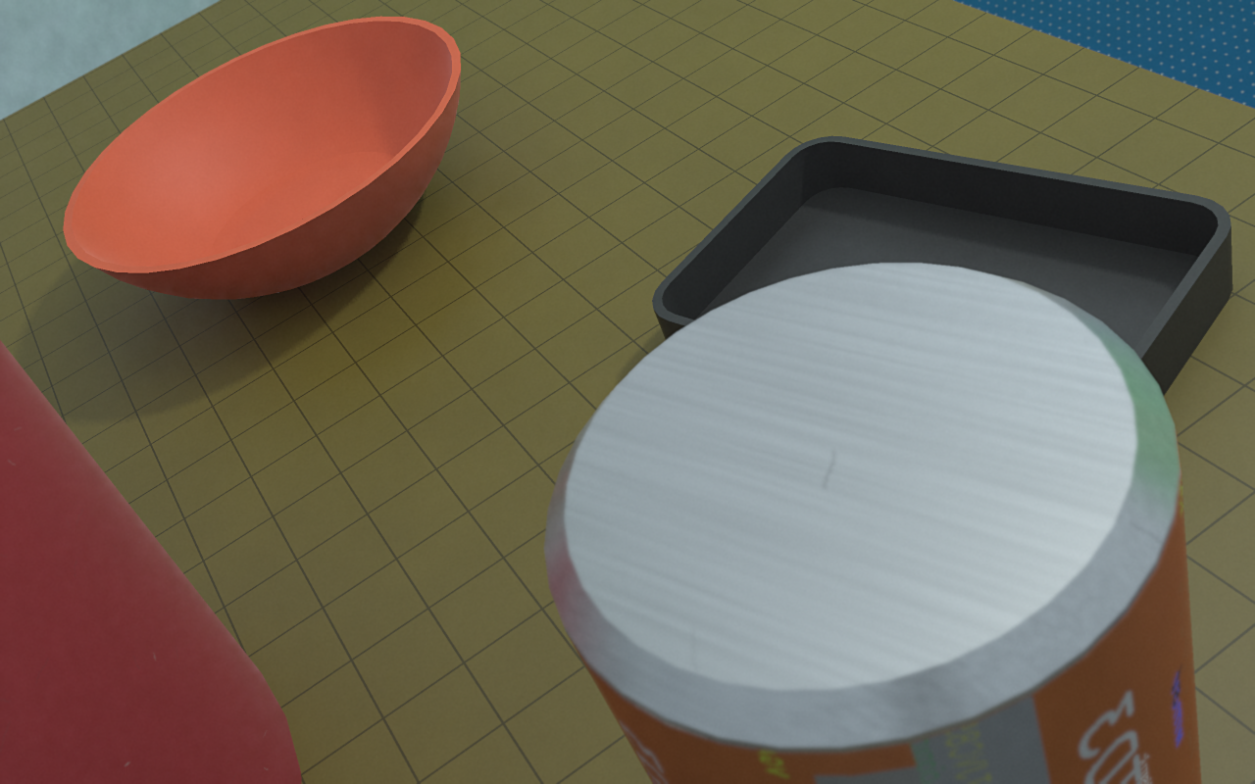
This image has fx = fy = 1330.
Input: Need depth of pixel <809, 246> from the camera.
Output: 36.1 cm.
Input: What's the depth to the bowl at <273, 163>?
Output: 48.8 cm.
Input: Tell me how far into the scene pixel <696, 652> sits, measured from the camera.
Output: 13.9 cm.
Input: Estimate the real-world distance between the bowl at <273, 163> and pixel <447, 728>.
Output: 27.2 cm.
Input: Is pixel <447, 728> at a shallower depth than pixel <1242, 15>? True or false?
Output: True.
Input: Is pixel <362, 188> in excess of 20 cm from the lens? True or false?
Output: True.
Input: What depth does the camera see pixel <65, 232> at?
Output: 42.8 cm.
